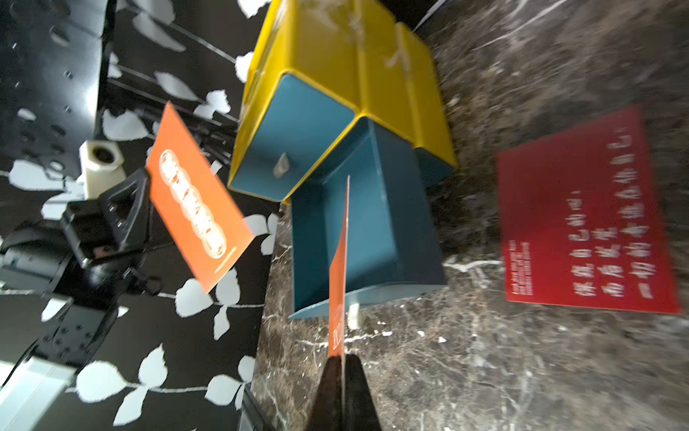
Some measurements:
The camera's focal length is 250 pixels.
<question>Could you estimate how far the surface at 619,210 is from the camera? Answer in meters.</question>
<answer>0.190 meters</answer>
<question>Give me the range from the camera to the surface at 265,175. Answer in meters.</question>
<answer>0.302 meters</answer>
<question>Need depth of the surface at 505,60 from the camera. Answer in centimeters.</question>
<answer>29.3 centimeters</answer>
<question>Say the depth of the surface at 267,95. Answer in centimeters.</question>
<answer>21.3 centimeters</answer>
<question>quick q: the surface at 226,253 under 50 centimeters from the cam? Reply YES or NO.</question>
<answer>YES</answer>
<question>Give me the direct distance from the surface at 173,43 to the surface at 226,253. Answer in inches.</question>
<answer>22.6 inches</answer>
